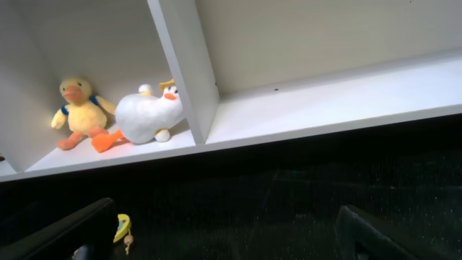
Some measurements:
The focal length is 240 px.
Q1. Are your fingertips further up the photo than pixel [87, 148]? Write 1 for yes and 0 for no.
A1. 0

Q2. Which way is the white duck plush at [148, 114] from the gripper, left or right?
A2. left

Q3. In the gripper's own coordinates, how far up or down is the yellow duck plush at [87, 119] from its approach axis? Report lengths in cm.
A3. down 11.1 centimetres

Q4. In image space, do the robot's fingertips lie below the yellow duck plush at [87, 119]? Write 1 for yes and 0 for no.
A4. 1

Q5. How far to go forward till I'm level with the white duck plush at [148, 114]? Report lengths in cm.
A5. ~23.7 centimetres

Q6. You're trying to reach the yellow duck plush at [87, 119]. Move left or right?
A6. left

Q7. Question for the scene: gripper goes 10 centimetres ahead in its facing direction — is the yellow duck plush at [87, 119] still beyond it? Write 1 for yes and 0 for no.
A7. 1

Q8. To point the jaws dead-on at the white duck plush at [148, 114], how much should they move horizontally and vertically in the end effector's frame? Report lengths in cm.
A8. left 12.2 centimetres and down 6.5 centimetres

